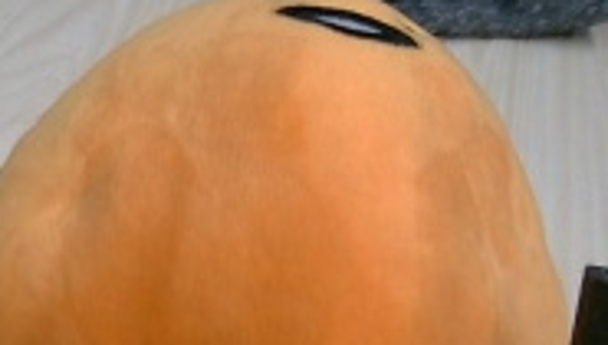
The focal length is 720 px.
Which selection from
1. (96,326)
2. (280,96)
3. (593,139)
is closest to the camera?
(96,326)

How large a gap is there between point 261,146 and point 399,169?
23 mm

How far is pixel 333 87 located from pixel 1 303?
0.184ft

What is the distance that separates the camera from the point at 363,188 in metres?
0.096

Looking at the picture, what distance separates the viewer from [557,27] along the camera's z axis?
358mm

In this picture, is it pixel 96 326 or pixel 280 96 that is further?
pixel 280 96

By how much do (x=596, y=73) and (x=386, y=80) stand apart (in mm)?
268

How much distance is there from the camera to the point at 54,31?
30.4 centimetres

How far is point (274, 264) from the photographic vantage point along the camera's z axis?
0.091 m

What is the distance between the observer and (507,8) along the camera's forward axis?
0.350 meters

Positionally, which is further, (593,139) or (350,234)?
(593,139)

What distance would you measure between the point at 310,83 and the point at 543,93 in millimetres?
239

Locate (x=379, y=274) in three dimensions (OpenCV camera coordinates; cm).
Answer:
(0.9, 1.3, 9.3)

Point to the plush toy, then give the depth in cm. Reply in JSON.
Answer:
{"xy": [274, 267], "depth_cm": 9.1}

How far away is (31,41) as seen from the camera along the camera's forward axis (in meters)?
0.296

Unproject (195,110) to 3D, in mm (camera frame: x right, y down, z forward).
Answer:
(-15, -9, 101)

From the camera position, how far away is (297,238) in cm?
9.2

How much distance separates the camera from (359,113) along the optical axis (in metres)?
0.101
